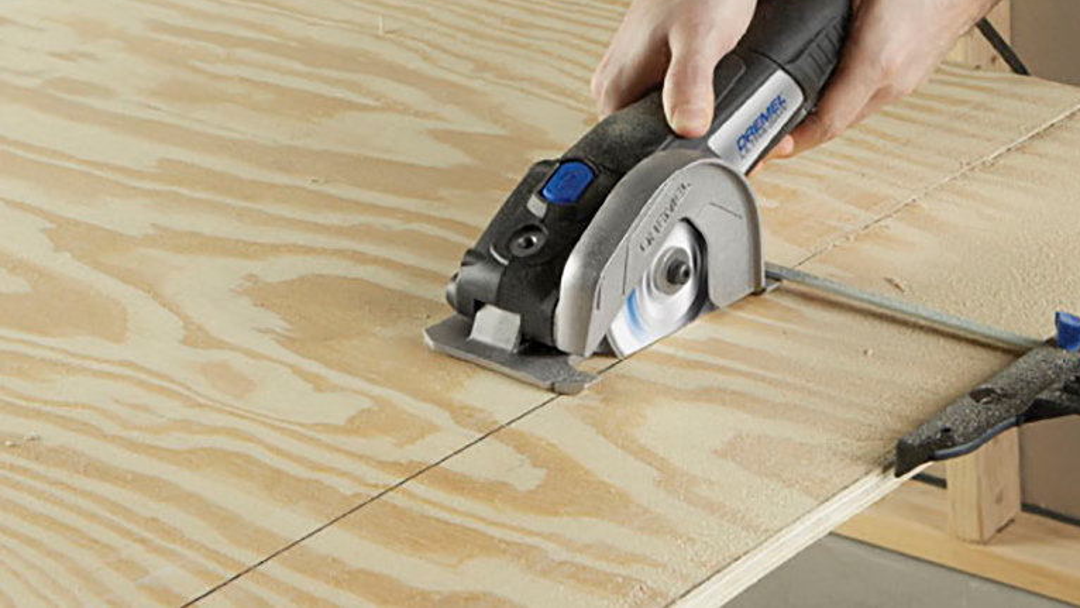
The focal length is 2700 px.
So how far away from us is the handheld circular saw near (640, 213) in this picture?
1.25 m
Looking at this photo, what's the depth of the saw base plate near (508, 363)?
1.26 m
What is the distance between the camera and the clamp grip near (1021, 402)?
1.20 m
